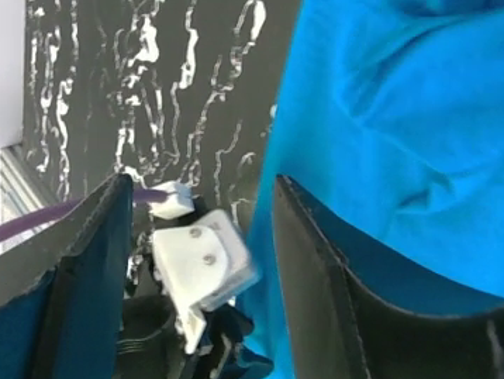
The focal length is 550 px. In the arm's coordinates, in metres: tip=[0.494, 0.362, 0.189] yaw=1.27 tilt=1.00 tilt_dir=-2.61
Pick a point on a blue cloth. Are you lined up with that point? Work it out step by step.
Blue cloth: at (465, 100)
Where the gripper would land if lowered straight down: (457, 93)
Offset right in the picture ≈ 0.003 m
Offset up in the picture ≈ -0.003 m
Picture right, in the arm's axes = (cos(yaw), sin(yaw)) = (cos(1.27), sin(1.27)) = (0.296, 0.955)
Picture up, in the arm's axes = (-sin(yaw), cos(yaw)) = (-0.955, 0.296)
Move = offset right × picture right + offset up × picture up = 0.003 × (0.296, 0.955) + (-0.003) × (-0.955, 0.296) = (0.004, 0.002) m
Target = tip + move = (0.494, 0.362) + (0.004, 0.002) = (0.498, 0.364) m
Length of the move = √(0.004² + 0.002²) = 0.004 m
Lined up (within 0.02 m)? 0.004 < 0.02, so yes
